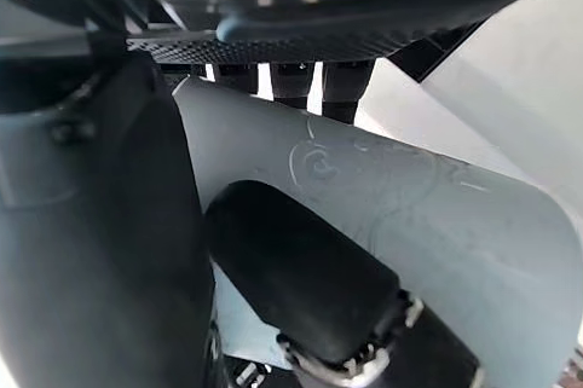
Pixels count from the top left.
Query: will need to grip the faint raised swirl, how wide is it
Result: 1.1 centimetres
Query: From where this photo was taken, how far away is the faint raised swirl?
[A] 16.0 centimetres
[B] 9.3 centimetres
Result: [B]
